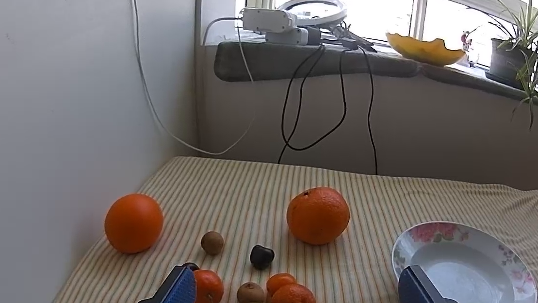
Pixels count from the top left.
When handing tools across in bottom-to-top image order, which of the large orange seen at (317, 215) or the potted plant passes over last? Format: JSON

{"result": "the potted plant"}

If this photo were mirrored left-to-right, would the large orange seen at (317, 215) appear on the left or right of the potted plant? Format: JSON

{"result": "right"}

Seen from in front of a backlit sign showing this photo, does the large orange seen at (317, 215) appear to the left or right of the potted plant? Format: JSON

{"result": "left"}

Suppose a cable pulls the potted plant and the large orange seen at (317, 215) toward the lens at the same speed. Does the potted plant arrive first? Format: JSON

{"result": "no"}

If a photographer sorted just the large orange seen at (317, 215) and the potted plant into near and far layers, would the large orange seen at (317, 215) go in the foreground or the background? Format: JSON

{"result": "the foreground"}

